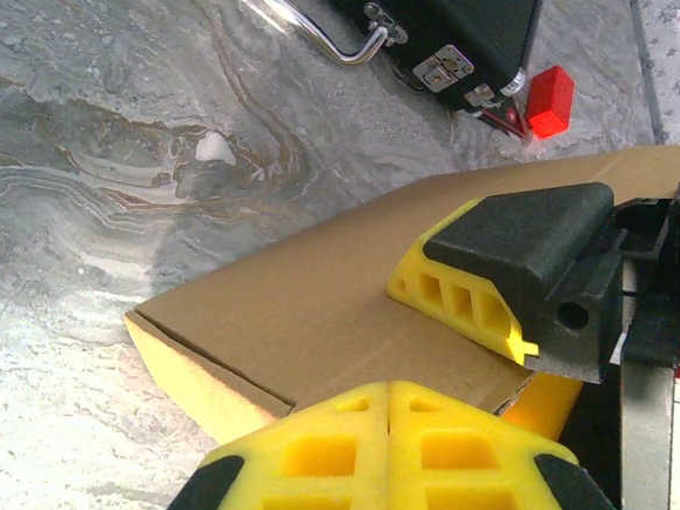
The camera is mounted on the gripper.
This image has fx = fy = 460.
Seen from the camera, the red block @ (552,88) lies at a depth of 42 cm.
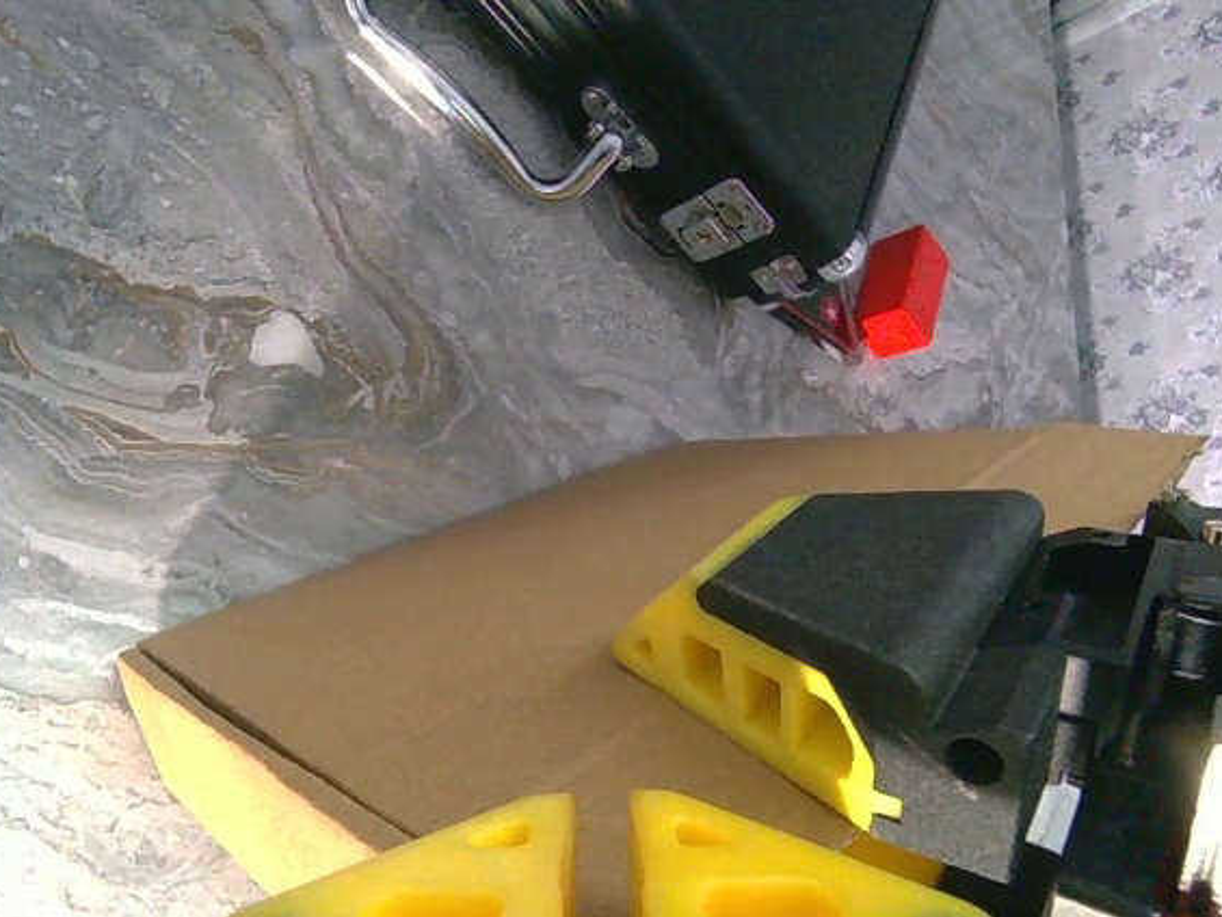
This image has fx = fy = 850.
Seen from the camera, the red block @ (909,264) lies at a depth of 43 cm.
